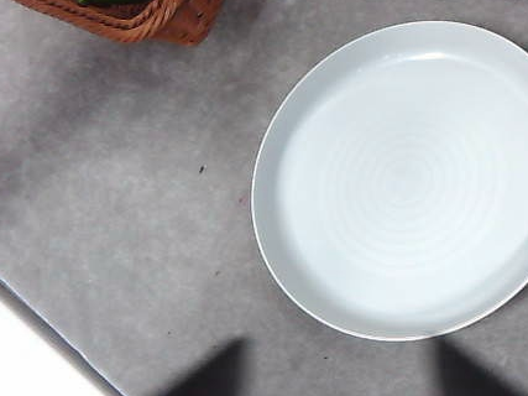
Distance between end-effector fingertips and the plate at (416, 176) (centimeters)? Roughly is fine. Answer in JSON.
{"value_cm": 21}
